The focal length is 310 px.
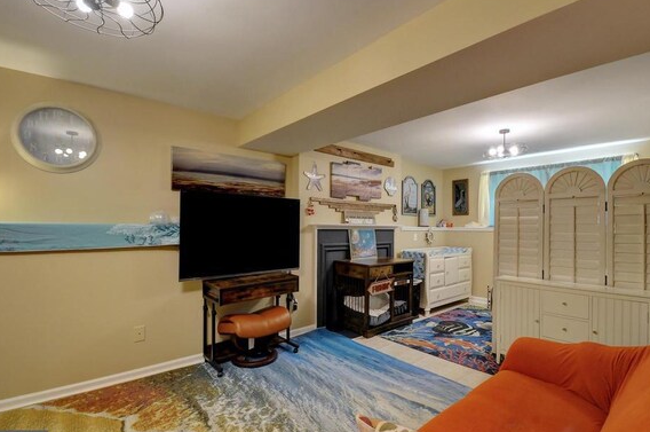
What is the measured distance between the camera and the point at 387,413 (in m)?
2.14

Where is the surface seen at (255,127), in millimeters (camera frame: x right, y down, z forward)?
(-667, -859, 2995)

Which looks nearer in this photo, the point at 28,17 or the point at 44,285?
the point at 28,17

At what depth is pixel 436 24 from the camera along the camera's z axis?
1524 mm

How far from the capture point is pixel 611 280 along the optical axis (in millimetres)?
2391

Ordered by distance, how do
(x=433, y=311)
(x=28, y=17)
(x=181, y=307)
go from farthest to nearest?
1. (x=433, y=311)
2. (x=181, y=307)
3. (x=28, y=17)

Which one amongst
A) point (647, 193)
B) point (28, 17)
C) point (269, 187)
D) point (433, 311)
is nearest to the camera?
point (28, 17)

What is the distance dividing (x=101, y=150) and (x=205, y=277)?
136 cm

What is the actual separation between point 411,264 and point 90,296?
338 centimetres

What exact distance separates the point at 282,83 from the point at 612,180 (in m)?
2.81

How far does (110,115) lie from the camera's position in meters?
2.64

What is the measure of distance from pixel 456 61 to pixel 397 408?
7.42 ft

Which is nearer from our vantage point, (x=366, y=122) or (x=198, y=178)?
(x=366, y=122)

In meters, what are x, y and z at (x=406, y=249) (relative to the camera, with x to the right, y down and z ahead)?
(1.34, 0.54, 4.93)

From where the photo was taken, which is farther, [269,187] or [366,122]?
[269,187]

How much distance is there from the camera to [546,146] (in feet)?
13.5

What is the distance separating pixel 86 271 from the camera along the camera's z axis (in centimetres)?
253

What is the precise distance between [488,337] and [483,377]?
1.08 m

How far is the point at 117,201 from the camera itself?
8.76 ft

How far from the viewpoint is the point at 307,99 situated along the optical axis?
2.35 m

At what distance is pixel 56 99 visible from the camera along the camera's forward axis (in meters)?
2.43

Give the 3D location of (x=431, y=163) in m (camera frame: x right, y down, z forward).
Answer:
(1.93, -0.94, 5.40)

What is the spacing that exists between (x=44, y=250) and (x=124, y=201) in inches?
24.7
